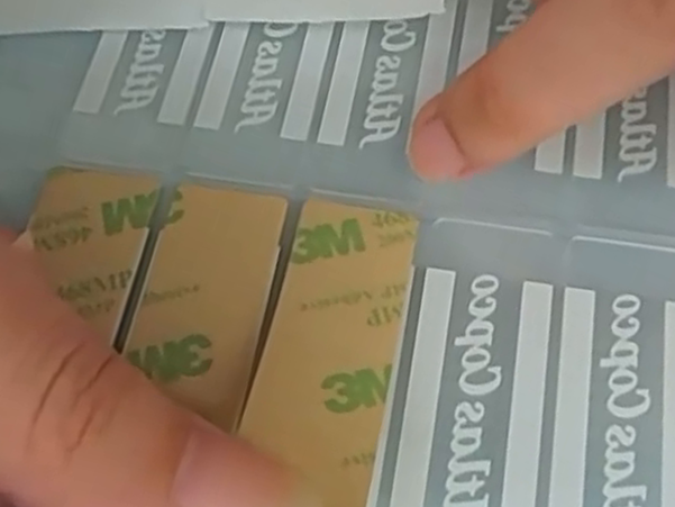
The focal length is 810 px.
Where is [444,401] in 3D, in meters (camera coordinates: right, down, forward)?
(0.016, 0.022, 0.119)

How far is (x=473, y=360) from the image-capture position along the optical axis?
0.122 m

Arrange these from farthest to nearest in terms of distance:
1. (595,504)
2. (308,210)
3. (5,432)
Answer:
(308,210), (595,504), (5,432)

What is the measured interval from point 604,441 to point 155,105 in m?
0.095

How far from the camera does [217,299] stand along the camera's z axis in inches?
5.10

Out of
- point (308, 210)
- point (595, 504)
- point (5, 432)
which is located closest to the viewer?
point (5, 432)

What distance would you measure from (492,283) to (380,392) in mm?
27

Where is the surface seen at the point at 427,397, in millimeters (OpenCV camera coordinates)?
(13, 22, 120)

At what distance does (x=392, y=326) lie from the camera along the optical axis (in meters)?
0.123

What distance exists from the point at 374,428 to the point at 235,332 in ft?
0.094

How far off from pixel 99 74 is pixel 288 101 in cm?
3.5

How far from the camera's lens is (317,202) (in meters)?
0.135

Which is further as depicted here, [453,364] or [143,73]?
[143,73]

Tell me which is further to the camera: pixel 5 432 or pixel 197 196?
pixel 197 196

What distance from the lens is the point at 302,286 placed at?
0.127 meters

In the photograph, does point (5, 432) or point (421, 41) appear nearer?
point (5, 432)

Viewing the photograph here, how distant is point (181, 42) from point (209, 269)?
0.048m

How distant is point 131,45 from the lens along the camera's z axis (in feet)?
0.503

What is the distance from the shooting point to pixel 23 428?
0.084 meters

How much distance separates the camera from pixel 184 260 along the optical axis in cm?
13.3

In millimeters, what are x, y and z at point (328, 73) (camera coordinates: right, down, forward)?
(-2, -33, 148)

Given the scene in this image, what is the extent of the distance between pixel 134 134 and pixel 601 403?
0.090 meters

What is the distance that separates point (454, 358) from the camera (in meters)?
0.122
